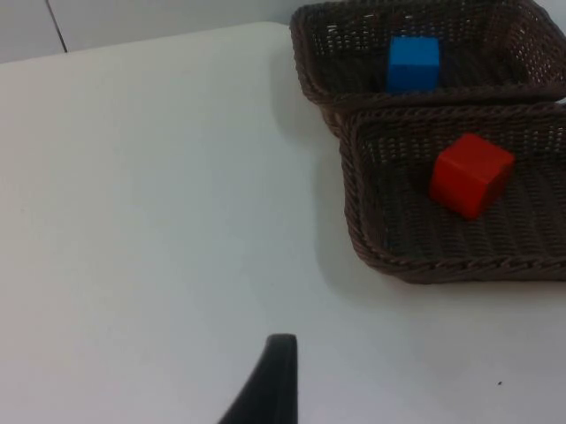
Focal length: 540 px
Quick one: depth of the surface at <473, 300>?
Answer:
The distance from the camera to the surface at <473, 300> comes out to 17.9 in.
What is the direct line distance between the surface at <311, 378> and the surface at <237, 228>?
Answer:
The real-world distance between the surface at <311, 378> and the surface at <237, 228> is approximately 6.4 in.
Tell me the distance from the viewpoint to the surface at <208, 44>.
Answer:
From where the picture was taken, the surface at <208, 44> is about 28.2 in away.
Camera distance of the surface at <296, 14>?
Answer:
The picture puts the surface at <296, 14> at a depth of 24.6 in.
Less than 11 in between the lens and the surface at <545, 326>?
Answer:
No.
